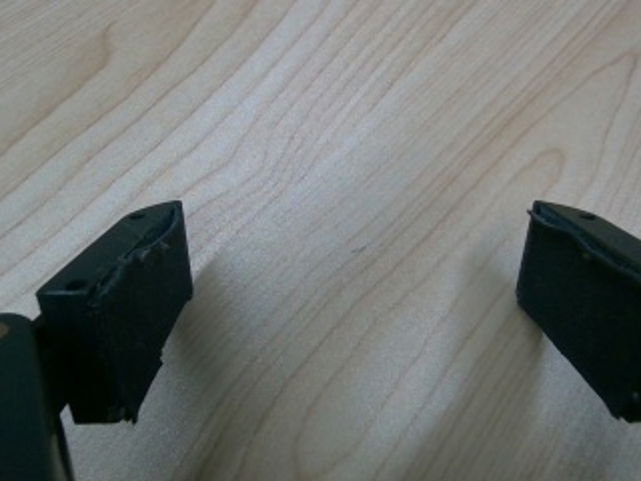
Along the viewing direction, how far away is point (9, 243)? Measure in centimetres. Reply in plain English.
From the lens, point (9, 243) is about 10.8 cm away.

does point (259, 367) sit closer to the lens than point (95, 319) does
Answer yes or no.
No.

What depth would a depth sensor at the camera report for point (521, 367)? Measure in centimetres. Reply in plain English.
Seen from the camera, point (521, 367) lies at a depth of 9.6 cm.

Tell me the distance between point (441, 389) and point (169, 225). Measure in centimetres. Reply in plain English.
The Euclidean distance from point (441, 389) to point (169, 225) measures 6.7 cm.

